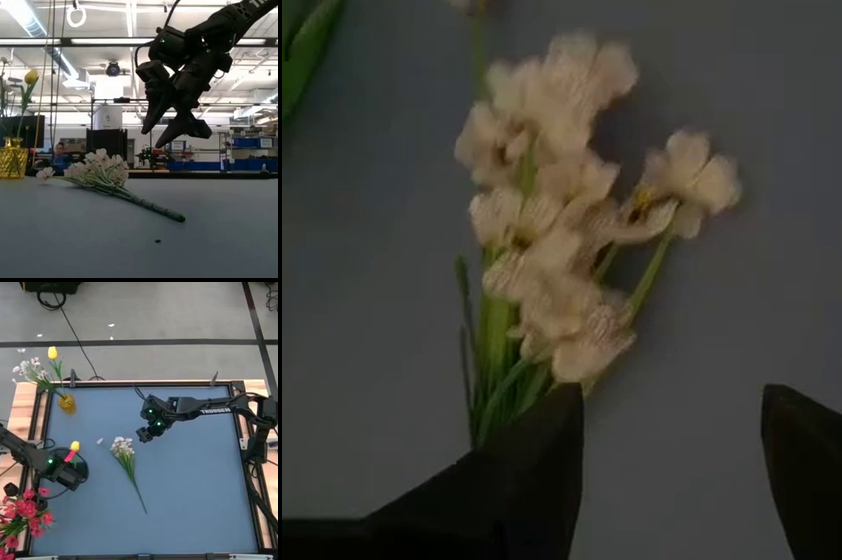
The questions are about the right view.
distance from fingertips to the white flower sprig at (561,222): 8.5 centimeters.
